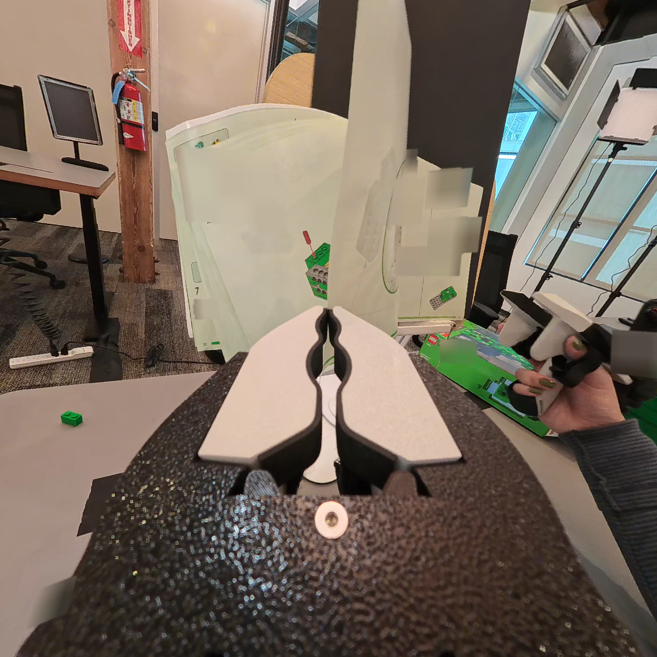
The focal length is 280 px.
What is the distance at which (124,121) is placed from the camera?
5.019 ft

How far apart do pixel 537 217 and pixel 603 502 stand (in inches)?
185.90

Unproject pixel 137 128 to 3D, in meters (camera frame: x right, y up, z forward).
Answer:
(-1.084, 1.137, 1.567)

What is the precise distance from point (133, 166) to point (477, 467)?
2303 mm

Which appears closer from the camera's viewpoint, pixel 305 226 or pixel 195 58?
pixel 305 226

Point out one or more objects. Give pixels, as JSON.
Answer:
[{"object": "propped instruction booklet", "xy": [256, 220]}]

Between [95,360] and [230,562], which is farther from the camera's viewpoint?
[95,360]

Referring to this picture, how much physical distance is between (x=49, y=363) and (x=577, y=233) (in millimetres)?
5189

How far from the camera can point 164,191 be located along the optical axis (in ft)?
9.697

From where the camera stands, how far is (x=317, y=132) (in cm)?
21.2

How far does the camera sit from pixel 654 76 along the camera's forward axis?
1.358 metres

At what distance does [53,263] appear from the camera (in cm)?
198.8

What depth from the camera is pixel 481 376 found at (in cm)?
54.0

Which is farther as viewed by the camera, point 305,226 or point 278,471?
point 305,226

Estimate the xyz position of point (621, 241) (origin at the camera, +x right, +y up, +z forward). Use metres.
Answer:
(3.425, 1.017, 3.217)

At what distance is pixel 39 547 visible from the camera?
203mm

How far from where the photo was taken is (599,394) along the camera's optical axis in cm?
28.6

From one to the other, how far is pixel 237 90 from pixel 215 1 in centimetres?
60.1
